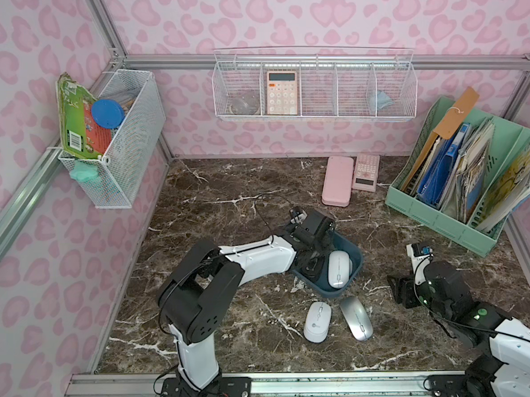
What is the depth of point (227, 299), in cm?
49.3
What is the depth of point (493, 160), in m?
1.038
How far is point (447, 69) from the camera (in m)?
1.012
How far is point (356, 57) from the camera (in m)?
0.950
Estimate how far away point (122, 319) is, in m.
0.863
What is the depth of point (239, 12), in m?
0.887
